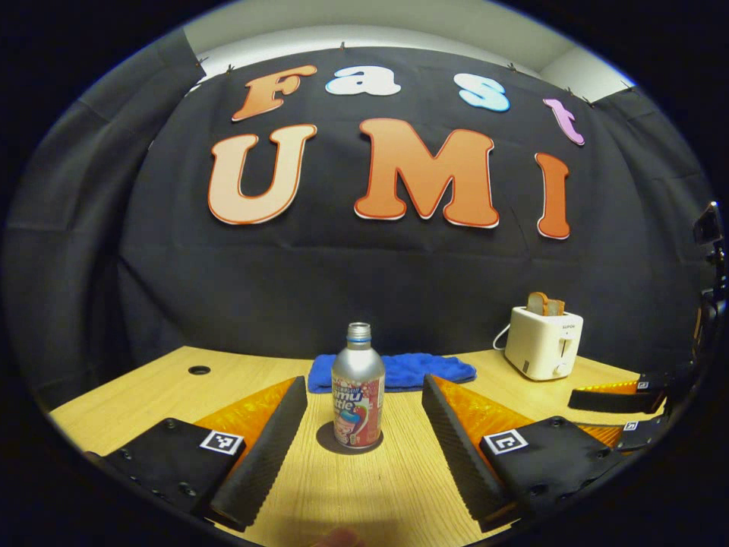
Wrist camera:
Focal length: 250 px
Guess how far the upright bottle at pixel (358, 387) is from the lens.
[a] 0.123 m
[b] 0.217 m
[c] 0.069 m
[b] 0.217 m
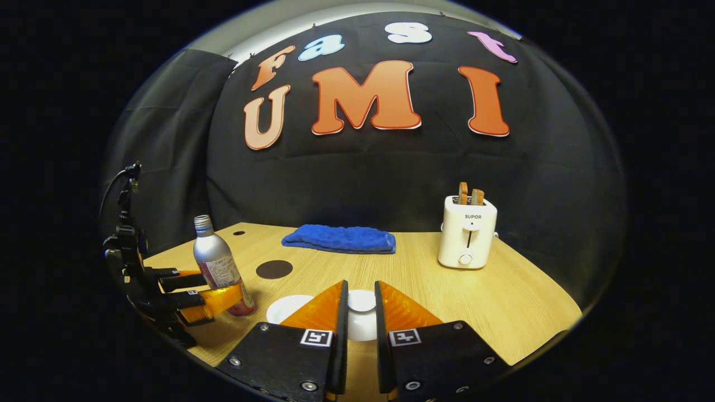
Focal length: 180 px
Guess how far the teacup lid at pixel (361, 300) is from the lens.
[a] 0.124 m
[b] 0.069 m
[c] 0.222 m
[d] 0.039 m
[a] 0.124 m
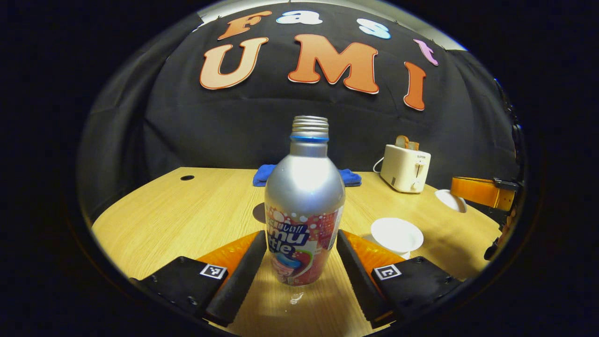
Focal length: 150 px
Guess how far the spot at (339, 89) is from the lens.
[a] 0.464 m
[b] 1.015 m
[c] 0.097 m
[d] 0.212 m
[a] 0.464 m
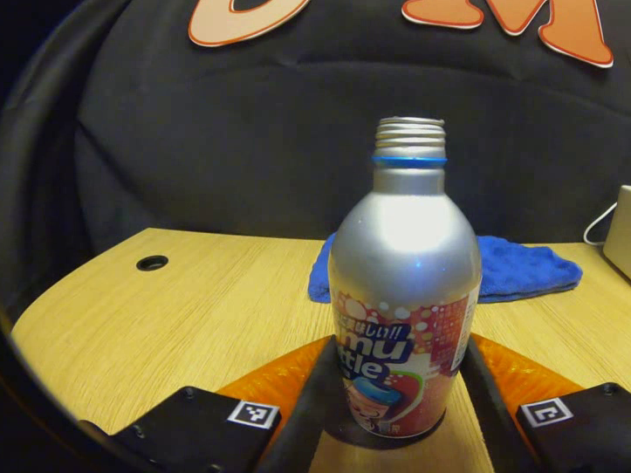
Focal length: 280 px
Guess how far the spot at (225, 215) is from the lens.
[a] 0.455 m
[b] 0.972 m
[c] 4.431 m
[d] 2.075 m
[a] 0.455 m
